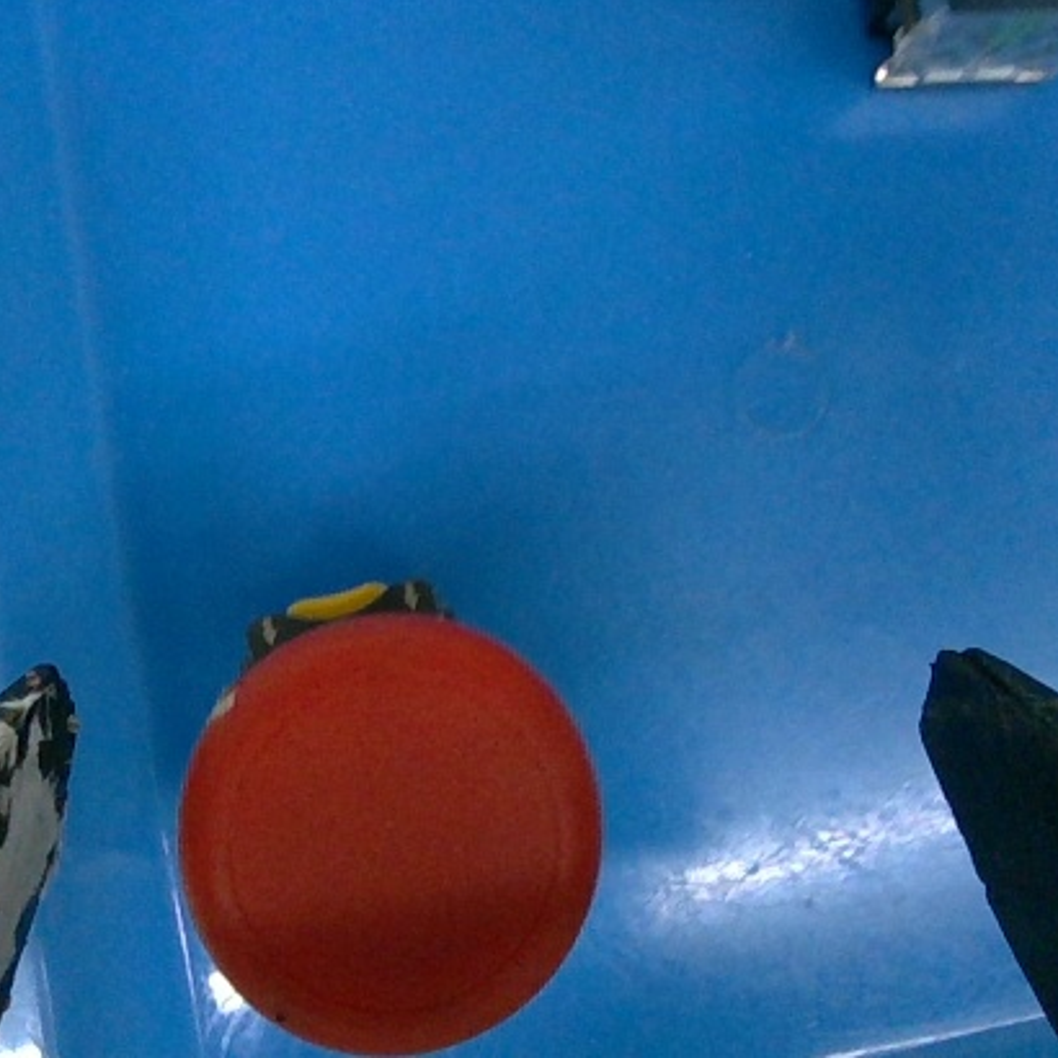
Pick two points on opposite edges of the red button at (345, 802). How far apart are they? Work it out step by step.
True span ≈ 3.9 cm
Opposite edges: (202, 735), (587, 917)
Span in the image = √((587 − 202)² + (917 − 735)²) = 426 px
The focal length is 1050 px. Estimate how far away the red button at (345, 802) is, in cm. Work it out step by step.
Distance = focal length × true span / span in the image = 1050 × 3.9 / 426 = 9.6 cm
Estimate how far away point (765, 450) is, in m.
0.177
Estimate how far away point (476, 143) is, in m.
0.183
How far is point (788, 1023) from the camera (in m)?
0.165
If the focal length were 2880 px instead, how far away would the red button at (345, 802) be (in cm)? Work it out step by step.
Distance = focal length × true span / span in the image = 2880 × 3.9 / 426 = 26.4 cm
